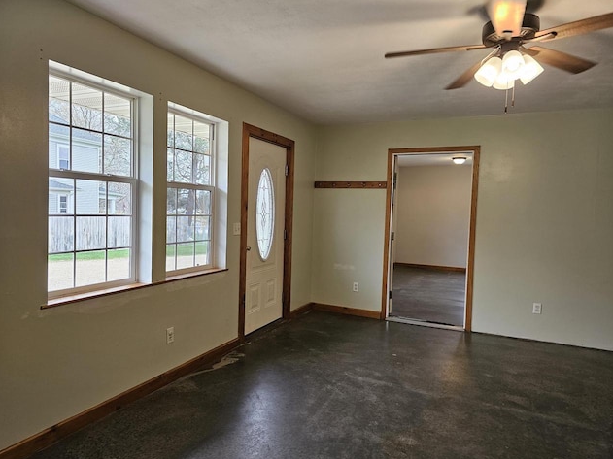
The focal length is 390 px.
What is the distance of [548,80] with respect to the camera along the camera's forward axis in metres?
3.07

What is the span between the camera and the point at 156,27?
2.38 metres

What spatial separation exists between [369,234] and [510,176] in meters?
1.69

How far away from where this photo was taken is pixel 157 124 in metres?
2.72

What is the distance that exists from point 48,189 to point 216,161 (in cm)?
154

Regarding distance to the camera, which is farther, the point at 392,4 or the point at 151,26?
the point at 151,26

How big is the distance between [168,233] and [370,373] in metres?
1.98

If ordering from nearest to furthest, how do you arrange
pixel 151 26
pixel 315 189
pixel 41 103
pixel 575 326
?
pixel 41 103 → pixel 151 26 → pixel 575 326 → pixel 315 189

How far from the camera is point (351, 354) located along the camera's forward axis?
11.8ft

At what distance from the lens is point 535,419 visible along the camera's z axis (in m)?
2.54

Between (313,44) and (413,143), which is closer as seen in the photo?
(313,44)

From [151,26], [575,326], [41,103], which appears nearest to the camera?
[41,103]

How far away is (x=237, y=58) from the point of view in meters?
2.82

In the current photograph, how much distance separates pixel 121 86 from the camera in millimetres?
2477

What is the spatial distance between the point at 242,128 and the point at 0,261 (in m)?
2.21

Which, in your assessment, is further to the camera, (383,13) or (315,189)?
(315,189)

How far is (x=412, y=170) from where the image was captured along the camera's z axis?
362 inches

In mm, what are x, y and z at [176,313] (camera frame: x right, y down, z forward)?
(-996, 647, 2973)

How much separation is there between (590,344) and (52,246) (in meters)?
4.76

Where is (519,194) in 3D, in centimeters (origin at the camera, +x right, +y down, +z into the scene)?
(228, -37, 415)

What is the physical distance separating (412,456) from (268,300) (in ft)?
8.08

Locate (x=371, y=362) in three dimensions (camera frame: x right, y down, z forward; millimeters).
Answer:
(575, 1177, 3431)

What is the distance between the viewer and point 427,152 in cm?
456
